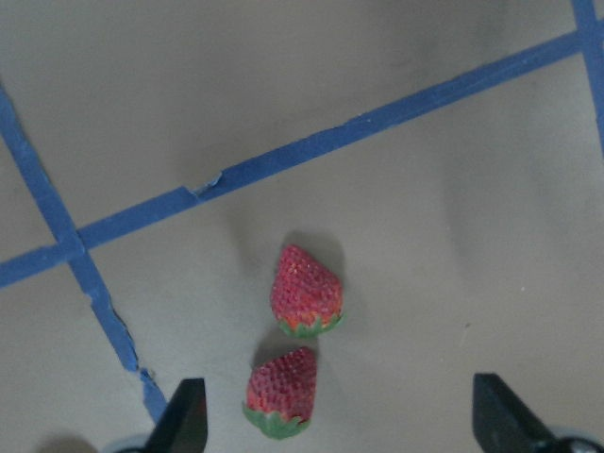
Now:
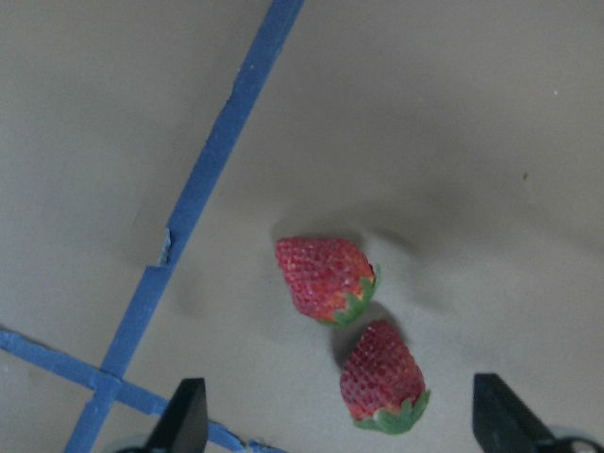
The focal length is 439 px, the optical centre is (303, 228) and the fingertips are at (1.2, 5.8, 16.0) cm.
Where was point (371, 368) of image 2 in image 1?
[288, 379]
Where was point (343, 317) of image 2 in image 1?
[302, 331]
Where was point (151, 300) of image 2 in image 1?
[163, 212]
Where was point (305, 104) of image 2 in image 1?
[380, 172]
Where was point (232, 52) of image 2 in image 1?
[365, 101]
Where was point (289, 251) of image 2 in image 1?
[296, 258]
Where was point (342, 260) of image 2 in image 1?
[331, 292]
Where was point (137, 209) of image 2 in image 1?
[212, 143]
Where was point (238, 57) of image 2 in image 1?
[366, 106]
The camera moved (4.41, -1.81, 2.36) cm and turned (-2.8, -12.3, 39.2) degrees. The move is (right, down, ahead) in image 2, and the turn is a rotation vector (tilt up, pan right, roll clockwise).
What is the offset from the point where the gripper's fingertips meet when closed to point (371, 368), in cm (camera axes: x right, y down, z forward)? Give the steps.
Match in image 1: (288, 379)
Lens distortion: small
Corrected for the turn = (288, 379) rotated by (2.8, 12.3, -39.2) degrees = (471, 306)
Disparity in x = 471 − 371 = 100 px
Pixels from centre = 471 − 303 = 168 px
Depth = (focal length × move right − pixels from centre × move ahead) ÷ disparity = (439 × 4.41 − 168 × 2.36) ÷ 100 = (1935.99 − 396.48) ÷ 100 = 1539.51 ÷ 100 = 15.4 cm
Right of the camera = (x − centre x) × depth ÷ focal length = (371 − 303) × 15.4 ÷ 439 = 2.4 cm
Down from the camera = (y − centre y) × depth ÷ focal length = (368 − 228) × 15.4 ÷ 439 = 4.9 cm
Offset = (right, down, depth) − fingertips = (2.4, 4.9, 15.4) − (1.2, 5.8, 16.0) = (1.2, -0.9, -0.6) cm
If I closed now, would that point be between the fingertips? yes
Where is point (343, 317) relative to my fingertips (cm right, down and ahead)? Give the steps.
Match in image 1: (302, 331)
Lens distortion: small
Corrected for the turn = (302, 331) rotated by (2.8, 12.3, -39.2) degrees = (451, 259)
Disparity in x = 451 − 343 = 108 px
Pixels from centre = 451 − 303 = 148 px
Depth = (focal length × move right − pixels from centre × move ahead) ÷ disparity = (439 × 4.41 − 148 × 2.36) ÷ 108 = (1935.99 − 349.28) ÷ 108 = 1586.71 ÷ 108 = 14.7 cm
Right of the camera = (x − centre x) × depth ÷ focal length = (343 − 303) × 14.7 ÷ 439 = 1.3 cm
Down from the camera = (y − centre y) × depth ÷ focal length = (317 − 228) × 14.7 ÷ 439 = 3.0 cm
Offset = (right, down, depth) − fingertips = (1.3, 3.0, 14.7) − (1.2, 5.8, 16.0) = (0.1, -2.8, -1.3) cm
If I closed now, would that point be between the fingertips? no
